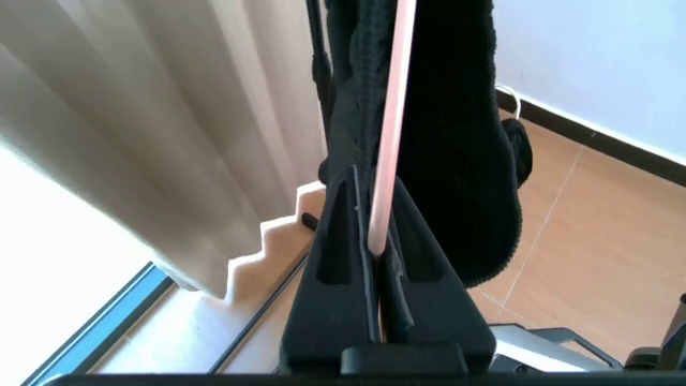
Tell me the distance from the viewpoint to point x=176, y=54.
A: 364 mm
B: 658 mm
B

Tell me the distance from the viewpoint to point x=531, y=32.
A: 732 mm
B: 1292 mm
B

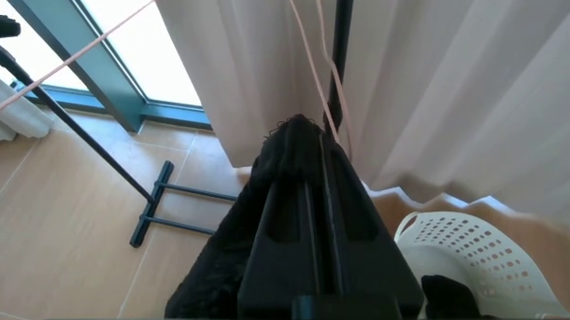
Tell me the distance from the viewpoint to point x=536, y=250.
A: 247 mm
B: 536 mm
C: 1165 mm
C

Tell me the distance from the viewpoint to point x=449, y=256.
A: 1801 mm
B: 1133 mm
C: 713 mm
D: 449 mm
B

